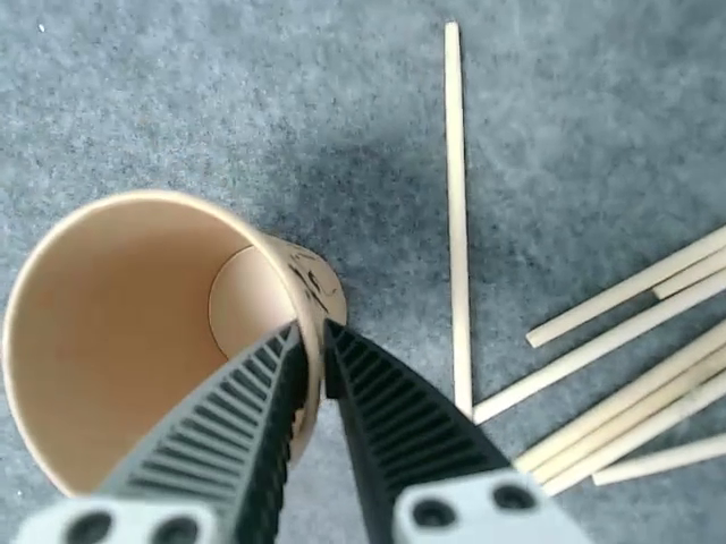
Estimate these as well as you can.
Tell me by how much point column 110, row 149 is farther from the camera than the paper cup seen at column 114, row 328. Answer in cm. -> 4.8
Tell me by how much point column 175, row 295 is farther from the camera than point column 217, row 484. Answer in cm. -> 9.9
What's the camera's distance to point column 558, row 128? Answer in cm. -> 17.5
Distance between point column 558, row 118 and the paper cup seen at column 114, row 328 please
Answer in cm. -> 16.0
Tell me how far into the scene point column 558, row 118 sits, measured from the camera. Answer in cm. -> 17.5
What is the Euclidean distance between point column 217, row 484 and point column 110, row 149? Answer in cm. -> 17.1
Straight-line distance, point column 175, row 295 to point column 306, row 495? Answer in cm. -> 9.1
